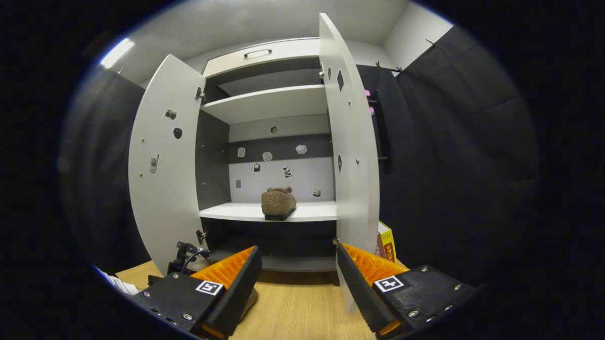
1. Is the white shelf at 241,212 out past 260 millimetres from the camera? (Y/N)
Y.
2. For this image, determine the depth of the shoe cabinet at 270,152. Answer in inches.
29.5 inches.
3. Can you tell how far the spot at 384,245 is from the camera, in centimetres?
44.0 centimetres.
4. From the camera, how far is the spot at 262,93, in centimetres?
49.1 centimetres.
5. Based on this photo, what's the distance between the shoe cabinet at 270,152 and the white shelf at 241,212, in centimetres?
36.4 centimetres.
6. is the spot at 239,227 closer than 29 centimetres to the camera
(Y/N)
N.
